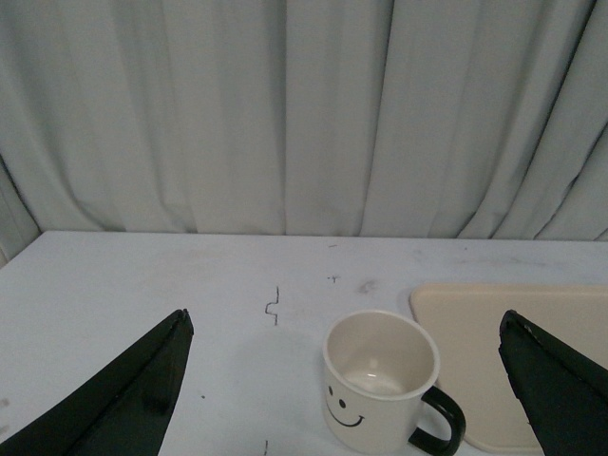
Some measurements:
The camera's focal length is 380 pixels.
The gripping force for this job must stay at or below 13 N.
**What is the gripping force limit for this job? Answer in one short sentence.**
The gripping force limit is 13 N.

**Fingertips to the mug located at [379, 381]: how far? Answer in cm. Number only.**
31.8

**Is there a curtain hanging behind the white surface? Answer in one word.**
Yes

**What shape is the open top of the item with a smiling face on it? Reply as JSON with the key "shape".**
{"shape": "round"}

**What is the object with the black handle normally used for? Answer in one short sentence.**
It is normally used for drinking hot drinks such as coffee or tea.

